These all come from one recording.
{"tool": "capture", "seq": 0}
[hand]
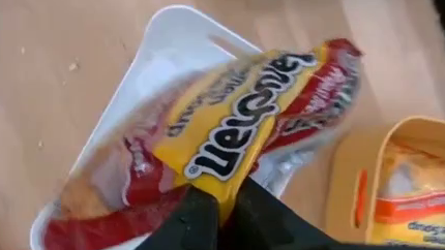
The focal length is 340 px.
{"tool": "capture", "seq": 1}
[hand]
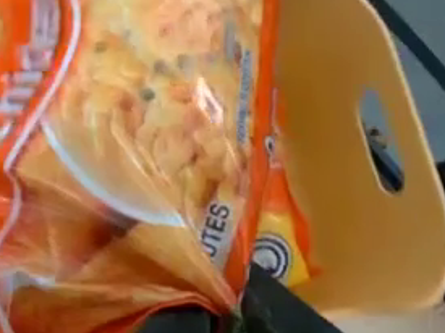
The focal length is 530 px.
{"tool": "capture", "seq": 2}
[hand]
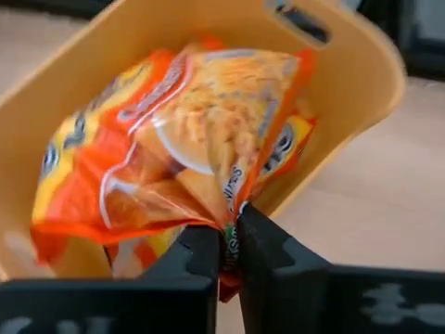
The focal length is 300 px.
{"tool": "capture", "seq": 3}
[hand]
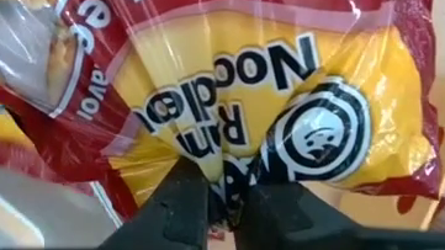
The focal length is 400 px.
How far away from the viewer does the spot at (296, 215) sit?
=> Around 69 millimeters
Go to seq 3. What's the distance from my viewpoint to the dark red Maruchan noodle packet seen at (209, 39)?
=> Around 84 millimeters
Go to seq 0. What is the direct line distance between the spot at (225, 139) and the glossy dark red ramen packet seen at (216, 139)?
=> Around 3 millimeters
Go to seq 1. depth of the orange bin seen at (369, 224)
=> Around 245 millimeters
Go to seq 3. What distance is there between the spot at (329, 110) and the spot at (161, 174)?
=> Around 42 millimeters
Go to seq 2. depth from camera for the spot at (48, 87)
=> Around 157 millimeters
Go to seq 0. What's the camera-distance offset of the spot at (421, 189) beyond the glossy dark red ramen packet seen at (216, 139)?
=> Around 216 millimeters
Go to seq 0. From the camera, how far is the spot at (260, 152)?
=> Around 101 millimeters
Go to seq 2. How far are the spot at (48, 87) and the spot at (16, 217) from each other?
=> Around 75 millimeters
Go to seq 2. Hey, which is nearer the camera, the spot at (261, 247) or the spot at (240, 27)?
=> The spot at (261, 247)
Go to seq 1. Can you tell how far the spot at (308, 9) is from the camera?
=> Around 246 millimeters
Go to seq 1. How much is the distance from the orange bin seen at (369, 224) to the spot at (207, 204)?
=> Around 166 millimeters
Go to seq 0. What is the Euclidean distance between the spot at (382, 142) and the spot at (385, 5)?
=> Around 172 millimeters
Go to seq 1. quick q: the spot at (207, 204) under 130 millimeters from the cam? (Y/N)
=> Y
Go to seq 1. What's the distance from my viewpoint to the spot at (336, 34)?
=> Around 249 millimeters
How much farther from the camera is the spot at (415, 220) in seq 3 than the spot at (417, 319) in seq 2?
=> 166 millimeters
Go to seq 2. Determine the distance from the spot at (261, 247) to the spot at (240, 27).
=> Around 166 millimeters
